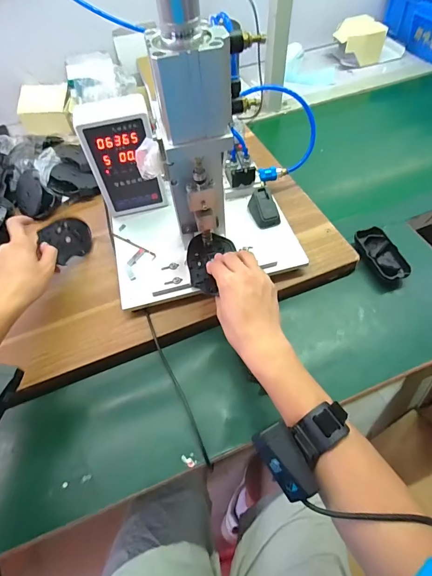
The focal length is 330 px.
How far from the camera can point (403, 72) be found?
1007mm

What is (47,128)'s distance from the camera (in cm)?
93.5

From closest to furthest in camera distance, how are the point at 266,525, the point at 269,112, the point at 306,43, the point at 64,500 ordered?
1. the point at 64,500
2. the point at 266,525
3. the point at 269,112
4. the point at 306,43

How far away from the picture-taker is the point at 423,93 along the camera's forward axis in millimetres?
1023

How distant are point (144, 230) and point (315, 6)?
1.086 metres

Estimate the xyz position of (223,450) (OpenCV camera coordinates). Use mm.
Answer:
(10, 215, 442)

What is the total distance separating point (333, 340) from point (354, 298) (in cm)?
9.4

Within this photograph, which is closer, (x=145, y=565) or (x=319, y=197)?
(x=145, y=565)

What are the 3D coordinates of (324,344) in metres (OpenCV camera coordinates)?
(0.166, 0.086, 0.510)

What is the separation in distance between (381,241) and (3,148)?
833mm

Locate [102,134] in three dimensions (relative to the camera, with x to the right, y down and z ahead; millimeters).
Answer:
(-172, -232, 504)

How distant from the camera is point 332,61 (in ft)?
3.359

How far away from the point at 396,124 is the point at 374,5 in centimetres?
38.1

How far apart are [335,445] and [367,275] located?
34.2 cm

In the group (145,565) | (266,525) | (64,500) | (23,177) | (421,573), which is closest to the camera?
(421,573)

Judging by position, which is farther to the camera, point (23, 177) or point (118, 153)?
point (23, 177)

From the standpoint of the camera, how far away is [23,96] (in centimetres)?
86.5

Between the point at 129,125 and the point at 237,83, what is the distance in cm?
22.9

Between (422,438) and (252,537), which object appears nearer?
(252,537)

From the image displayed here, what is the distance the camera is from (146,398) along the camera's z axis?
486 millimetres

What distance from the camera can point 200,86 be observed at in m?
0.296

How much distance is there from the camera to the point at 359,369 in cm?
47.8

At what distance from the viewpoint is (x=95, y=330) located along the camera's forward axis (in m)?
0.523
